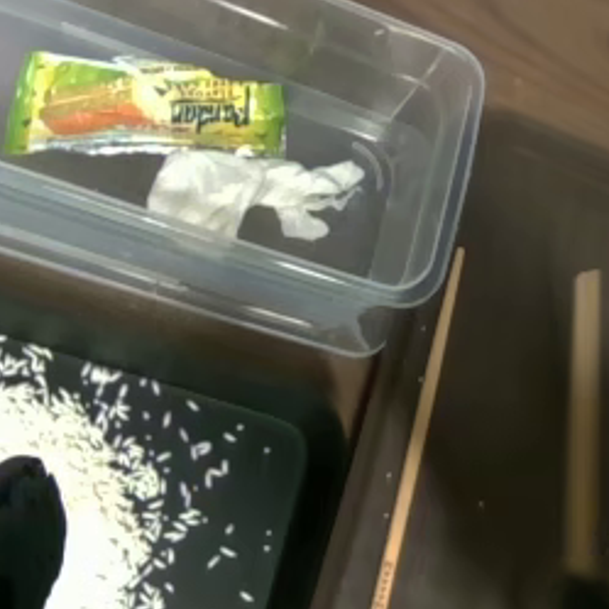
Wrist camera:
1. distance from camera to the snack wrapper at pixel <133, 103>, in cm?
~40.9cm
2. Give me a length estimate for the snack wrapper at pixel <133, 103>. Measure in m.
~0.131m
